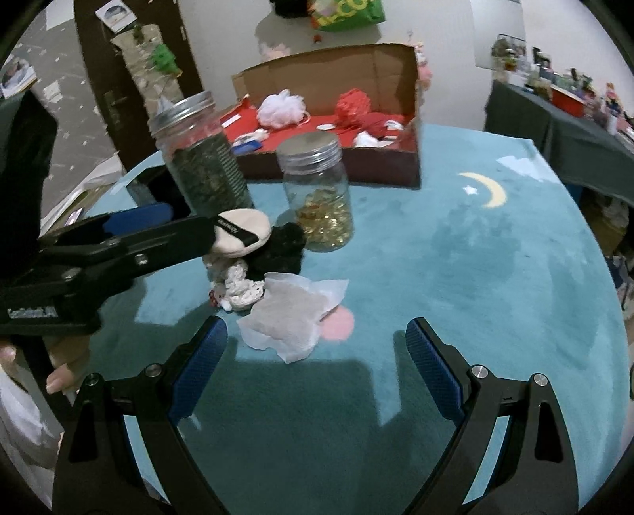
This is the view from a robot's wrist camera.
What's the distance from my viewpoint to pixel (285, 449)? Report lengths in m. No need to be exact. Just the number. 0.09
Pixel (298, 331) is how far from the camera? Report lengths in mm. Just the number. 124
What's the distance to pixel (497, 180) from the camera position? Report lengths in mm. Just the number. 205
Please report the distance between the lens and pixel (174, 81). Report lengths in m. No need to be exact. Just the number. 1.08
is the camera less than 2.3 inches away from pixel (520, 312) No.
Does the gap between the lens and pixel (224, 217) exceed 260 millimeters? No.
